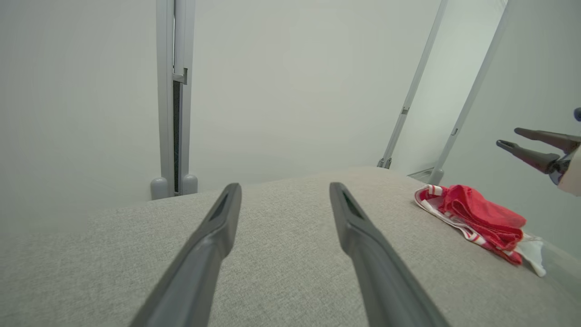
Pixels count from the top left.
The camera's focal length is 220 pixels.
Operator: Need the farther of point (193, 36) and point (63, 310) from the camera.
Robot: Point (193, 36)
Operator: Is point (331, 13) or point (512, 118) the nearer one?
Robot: Point (331, 13)
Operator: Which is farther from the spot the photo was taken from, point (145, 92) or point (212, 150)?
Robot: Point (212, 150)
